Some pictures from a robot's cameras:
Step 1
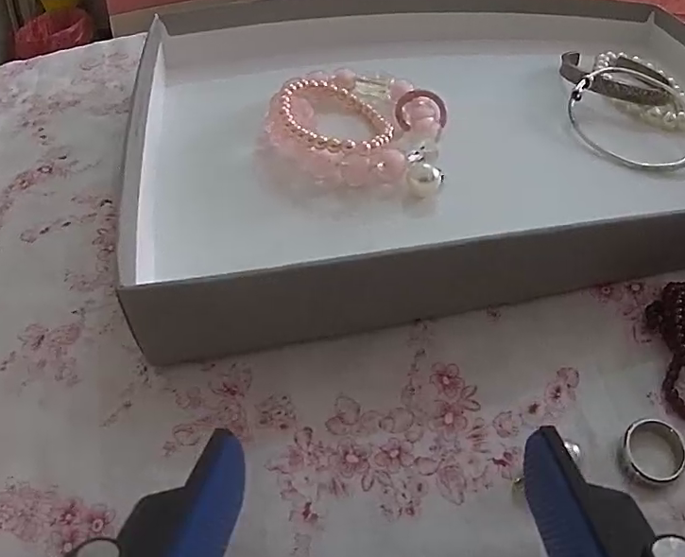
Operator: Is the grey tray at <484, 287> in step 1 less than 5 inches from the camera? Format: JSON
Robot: {"answer": false}
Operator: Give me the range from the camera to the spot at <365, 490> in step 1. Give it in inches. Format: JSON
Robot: {"answer_in": 5.6}
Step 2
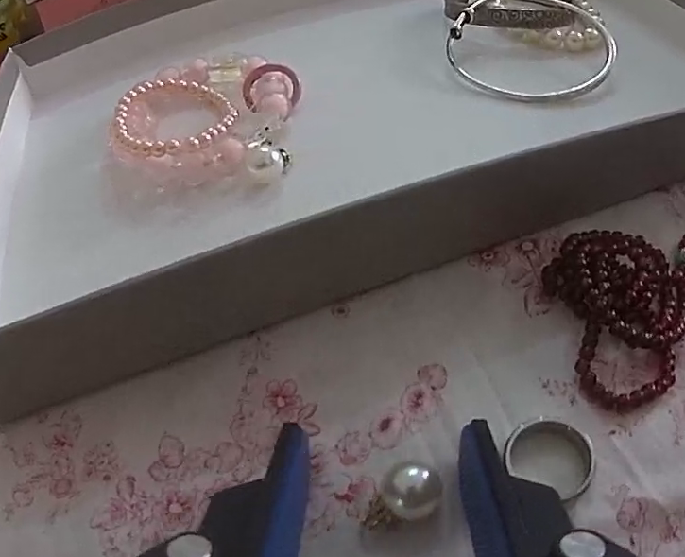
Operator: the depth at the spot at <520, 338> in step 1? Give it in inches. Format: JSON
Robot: {"answer_in": 6.9}
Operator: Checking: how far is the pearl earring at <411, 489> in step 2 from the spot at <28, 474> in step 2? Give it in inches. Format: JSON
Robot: {"answer_in": 4.0}
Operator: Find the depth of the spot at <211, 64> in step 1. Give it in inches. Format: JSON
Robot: {"answer_in": 11.6}
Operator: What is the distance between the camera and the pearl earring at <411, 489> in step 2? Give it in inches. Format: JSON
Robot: {"answer_in": 4.5}
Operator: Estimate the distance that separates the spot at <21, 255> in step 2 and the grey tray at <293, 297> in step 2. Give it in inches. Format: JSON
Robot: {"answer_in": 4.5}
